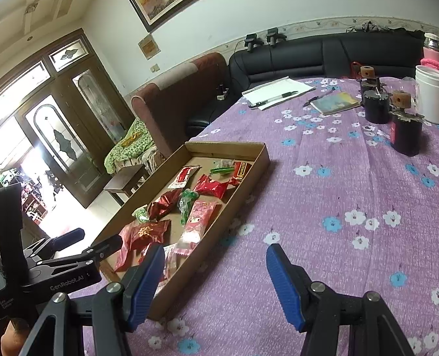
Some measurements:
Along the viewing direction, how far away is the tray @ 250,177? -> approx. 284 millimeters
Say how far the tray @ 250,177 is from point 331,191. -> approx. 117 millimeters
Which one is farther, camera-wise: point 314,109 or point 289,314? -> point 314,109
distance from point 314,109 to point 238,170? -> approx. 272 millimeters
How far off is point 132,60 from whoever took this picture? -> approx. 2350 millimeters
